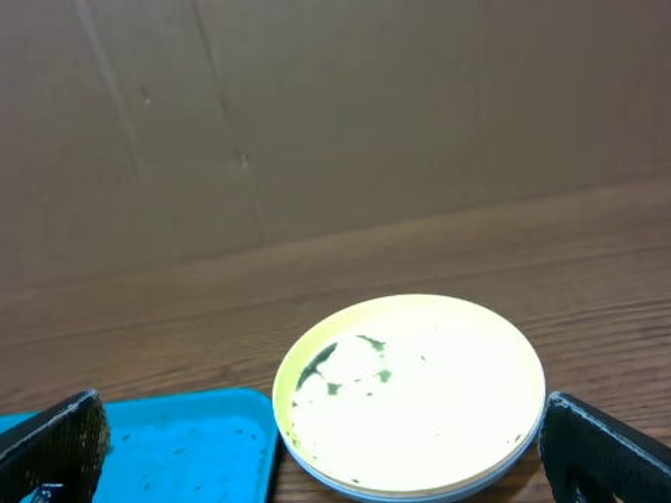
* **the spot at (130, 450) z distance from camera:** 13.5 inches
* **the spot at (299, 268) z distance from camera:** 22.3 inches
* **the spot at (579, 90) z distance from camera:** 20.9 inches
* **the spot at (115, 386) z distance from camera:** 16.9 inches
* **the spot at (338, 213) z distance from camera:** 24.7 inches
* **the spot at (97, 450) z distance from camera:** 3.6 inches
